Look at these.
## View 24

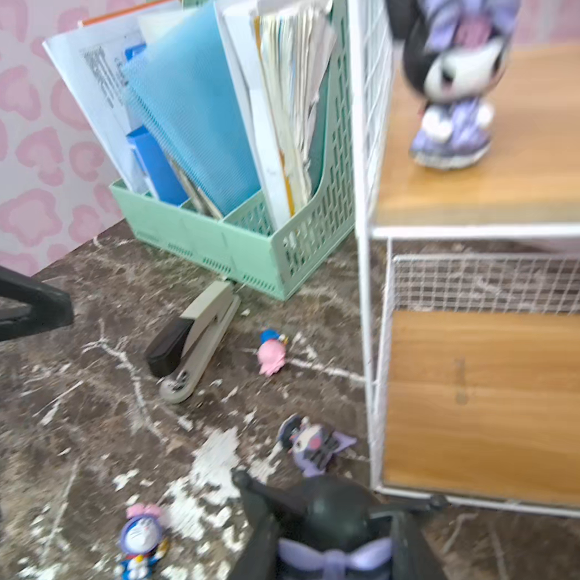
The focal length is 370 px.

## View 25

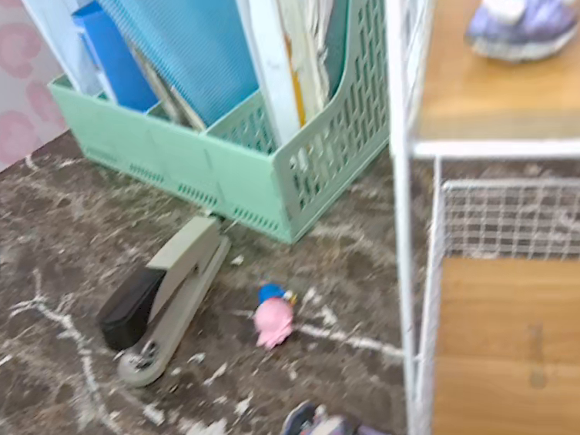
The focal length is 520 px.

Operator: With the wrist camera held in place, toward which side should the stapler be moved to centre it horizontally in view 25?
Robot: Right
